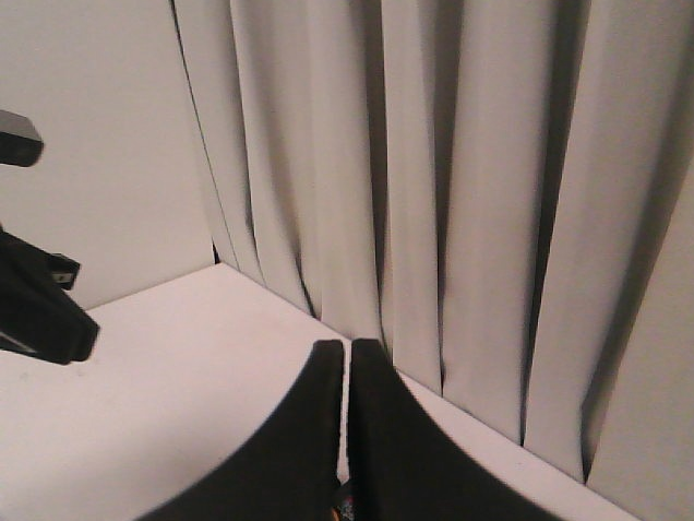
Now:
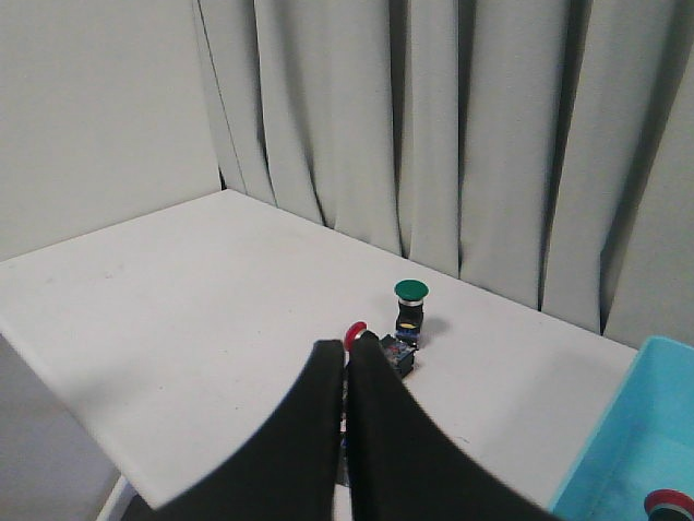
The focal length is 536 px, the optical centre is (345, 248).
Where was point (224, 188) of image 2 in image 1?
[217, 262]
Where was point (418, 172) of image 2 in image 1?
[396, 283]
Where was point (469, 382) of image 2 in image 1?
out of view
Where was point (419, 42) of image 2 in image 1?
[393, 160]
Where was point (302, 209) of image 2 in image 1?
[290, 294]
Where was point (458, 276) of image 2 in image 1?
[441, 393]
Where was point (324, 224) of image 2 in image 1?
[311, 313]
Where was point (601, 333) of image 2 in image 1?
[584, 483]
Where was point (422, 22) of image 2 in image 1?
[396, 141]
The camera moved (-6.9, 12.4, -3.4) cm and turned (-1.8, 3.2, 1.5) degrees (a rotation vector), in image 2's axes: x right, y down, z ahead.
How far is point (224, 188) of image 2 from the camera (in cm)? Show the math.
Match in image 1: (217, 262)
Lens distortion: small
With the camera's turn undone = (217, 262) rotated by (1.8, -3.2, -1.5) degrees = (185, 249)
Parallax in y = 249 - 188 = 61 px
Pixels from centre = 249 - 248 = 1 px
Depth = (focal length × move down - pixels from centre × move ahead) / parallax = (536 × 12.4 - 1 × (-3.4)) / 61 = (6646.4 - (-3.4)) / 61 = 6649.8 / 61 = 109.0 cm
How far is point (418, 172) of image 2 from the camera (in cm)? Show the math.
Match in image 1: (396, 283)
Lens distortion: small
With the camera's turn undone = (396, 283) rotated by (1.8, -3.2, -1.5) degrees = (367, 265)
Parallax in y = 265 - 172 = 93 px
Pixels from centre = 265 - 248 = 17 px
Depth = (focal length × move down - pixels from centre × move ahead) / parallax = (536 × 12.4 - 17 × (-3.4)) / 93 = (6646.4 - (-57.8)) / 93 = 6704.2 / 93 = 72.1 cm
